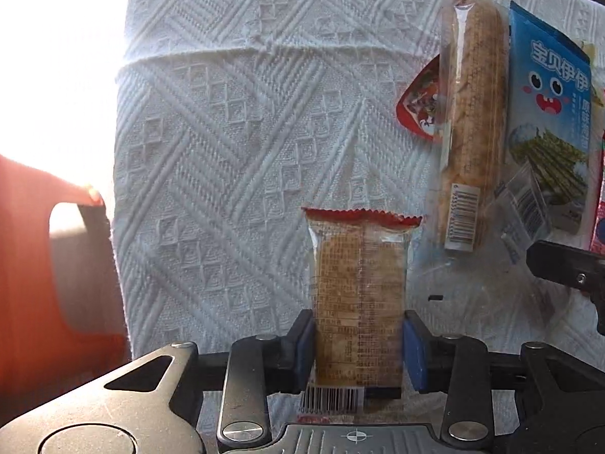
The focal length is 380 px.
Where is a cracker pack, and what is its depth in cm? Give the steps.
Pixel: (360, 295)
Edge pixels: (359, 411), (362, 209)
Size in the image = sqrt((362 - 359)^2 + (411 - 209)^2) = 202 px
True size: about 7.7 cm
Distance = focal length * true size / size in the image = 380 * 7.7 / 202 = 14.5 cm
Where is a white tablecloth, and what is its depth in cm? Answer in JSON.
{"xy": [231, 137], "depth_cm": 19.5}
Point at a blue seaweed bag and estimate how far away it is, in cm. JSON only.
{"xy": [553, 116], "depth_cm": 22.1}
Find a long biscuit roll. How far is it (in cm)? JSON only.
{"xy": [474, 111], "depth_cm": 19.1}
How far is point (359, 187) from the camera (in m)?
0.21
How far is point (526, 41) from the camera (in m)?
0.21
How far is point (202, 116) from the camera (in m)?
0.19
